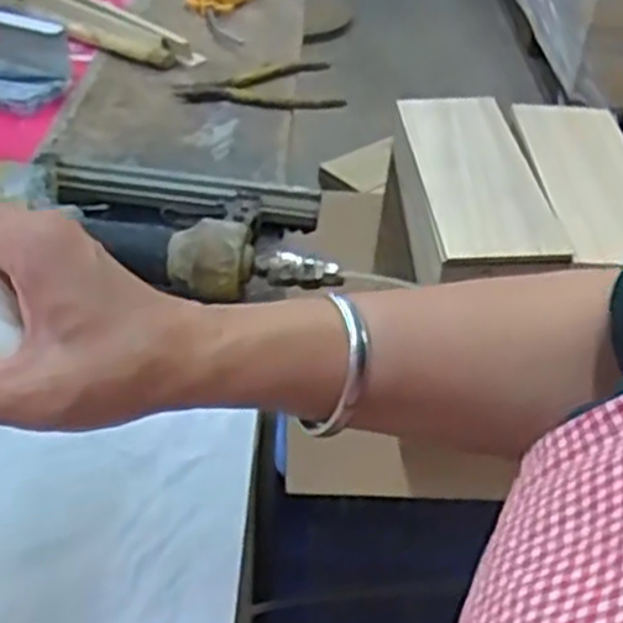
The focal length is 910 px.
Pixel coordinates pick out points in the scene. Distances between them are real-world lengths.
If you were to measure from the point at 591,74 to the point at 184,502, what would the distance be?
72.92 inches

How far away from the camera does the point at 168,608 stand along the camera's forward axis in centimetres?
41.3

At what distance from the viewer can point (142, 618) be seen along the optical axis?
41.0cm

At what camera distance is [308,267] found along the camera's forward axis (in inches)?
22.43

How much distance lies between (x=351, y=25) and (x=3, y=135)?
84.67 inches

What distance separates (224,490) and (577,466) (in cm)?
26.2

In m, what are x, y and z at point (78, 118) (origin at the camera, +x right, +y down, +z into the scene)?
(-0.204, -0.169, 0.777)

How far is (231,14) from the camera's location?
97.1 centimetres

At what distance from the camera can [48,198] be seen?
1.971 feet

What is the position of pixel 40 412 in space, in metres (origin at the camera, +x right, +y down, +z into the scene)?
(-0.096, 0.036, 0.322)

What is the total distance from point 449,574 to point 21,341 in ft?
2.296

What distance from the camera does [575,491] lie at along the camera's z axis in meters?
0.222

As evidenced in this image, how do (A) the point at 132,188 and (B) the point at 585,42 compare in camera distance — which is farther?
(B) the point at 585,42

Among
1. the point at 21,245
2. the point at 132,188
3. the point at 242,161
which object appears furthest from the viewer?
the point at 242,161

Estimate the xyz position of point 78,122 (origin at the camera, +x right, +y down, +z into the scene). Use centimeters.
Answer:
(-20.2, -16.4, 77.2)

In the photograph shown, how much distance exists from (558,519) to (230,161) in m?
0.557

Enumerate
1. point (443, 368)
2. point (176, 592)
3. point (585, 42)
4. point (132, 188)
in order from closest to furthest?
point (443, 368) → point (176, 592) → point (132, 188) → point (585, 42)

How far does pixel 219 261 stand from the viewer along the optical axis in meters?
0.552

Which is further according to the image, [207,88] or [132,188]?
[207,88]

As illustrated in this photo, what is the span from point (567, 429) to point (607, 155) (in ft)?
2.436

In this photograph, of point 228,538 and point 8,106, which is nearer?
point 228,538

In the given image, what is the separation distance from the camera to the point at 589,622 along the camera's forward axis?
18.6 cm

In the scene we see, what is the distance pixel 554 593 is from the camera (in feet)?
0.658
